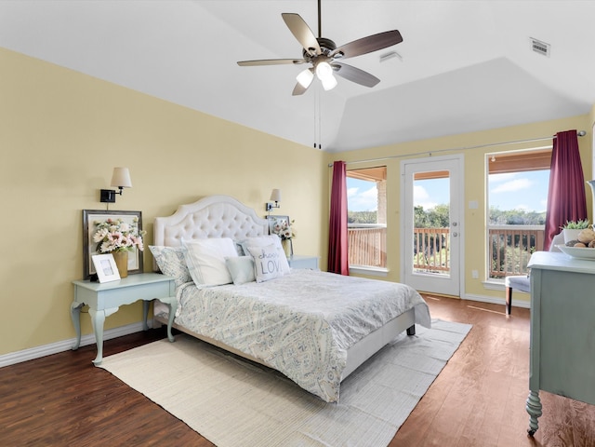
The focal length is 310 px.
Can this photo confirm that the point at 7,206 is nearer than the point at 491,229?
Yes

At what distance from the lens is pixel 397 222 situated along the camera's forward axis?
5328 millimetres

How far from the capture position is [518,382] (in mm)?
2289

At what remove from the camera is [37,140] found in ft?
8.83

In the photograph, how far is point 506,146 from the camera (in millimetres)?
4383

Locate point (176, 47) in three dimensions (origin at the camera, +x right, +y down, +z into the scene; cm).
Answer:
(-123, -179, 317)

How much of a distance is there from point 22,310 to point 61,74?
6.87 ft

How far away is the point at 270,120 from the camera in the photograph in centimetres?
464

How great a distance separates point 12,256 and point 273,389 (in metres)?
2.39

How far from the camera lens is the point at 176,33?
3.05 meters

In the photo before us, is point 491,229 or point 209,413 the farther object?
point 491,229

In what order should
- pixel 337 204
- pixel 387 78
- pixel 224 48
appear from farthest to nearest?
pixel 337 204 → pixel 387 78 → pixel 224 48

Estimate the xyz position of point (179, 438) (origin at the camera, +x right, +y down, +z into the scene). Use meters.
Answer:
(-0.64, 1.17, 1.70)

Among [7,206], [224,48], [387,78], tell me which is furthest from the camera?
[387,78]

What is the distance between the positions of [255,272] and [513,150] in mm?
3946

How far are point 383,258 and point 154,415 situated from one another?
4503 millimetres

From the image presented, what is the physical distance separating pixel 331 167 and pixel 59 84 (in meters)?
4.29

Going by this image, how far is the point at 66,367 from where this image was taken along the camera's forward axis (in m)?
2.52

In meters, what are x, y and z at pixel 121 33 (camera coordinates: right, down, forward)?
(-1.61, -1.74, 2.84)

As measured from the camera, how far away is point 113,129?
3.16m

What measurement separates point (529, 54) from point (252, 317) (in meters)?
3.75

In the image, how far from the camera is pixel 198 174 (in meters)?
3.94

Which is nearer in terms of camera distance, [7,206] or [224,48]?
[7,206]
